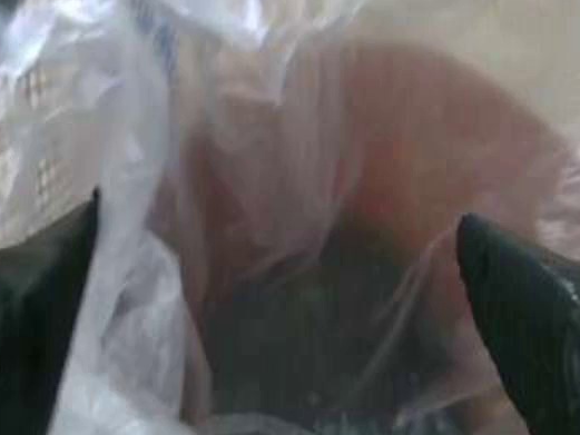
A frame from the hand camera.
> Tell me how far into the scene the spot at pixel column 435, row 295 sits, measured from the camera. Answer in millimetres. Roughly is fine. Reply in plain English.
Looks like 240 millimetres.
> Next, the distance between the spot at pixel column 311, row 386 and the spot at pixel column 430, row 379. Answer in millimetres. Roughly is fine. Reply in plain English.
Just about 55 millimetres.
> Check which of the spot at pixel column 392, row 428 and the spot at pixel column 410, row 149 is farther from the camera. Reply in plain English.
The spot at pixel column 392, row 428 is farther.
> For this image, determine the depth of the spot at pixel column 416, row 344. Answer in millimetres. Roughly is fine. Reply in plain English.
That's 250 millimetres.
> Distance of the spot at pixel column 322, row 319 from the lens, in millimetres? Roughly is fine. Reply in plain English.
258 millimetres.
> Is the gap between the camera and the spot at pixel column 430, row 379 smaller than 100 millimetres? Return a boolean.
false
